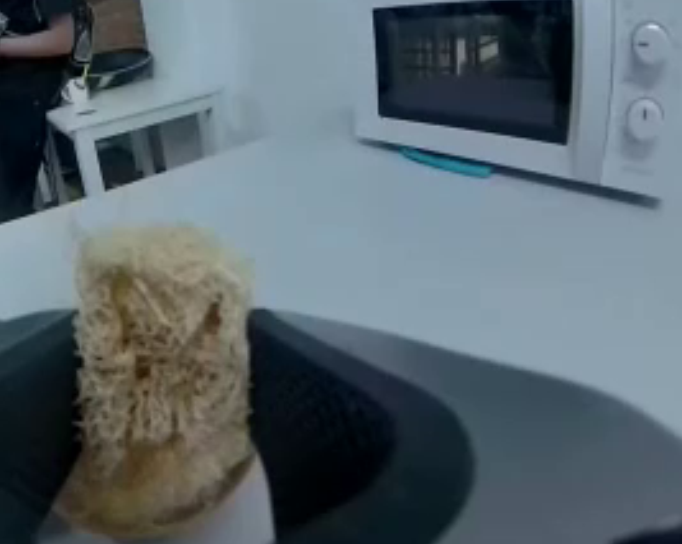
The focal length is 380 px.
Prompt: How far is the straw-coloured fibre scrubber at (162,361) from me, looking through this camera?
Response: 0.095 metres

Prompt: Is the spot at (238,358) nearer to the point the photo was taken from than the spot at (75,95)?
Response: yep

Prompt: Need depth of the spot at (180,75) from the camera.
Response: 1.345 metres

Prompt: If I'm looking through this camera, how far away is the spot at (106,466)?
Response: 0.102 metres

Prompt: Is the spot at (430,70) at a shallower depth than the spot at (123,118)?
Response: yep

